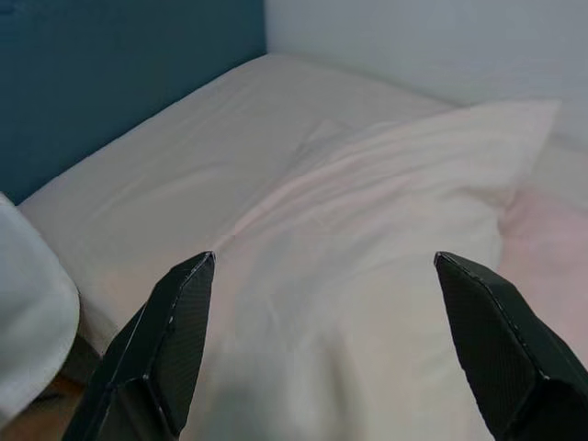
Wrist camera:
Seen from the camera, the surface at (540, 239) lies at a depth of 431 mm.
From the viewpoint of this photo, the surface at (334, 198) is 386 mm away.
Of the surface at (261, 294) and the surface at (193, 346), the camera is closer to the surface at (193, 346).
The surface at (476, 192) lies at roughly 371 mm from the camera.
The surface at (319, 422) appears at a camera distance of 220 mm.
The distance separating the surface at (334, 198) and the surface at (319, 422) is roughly 219 mm.
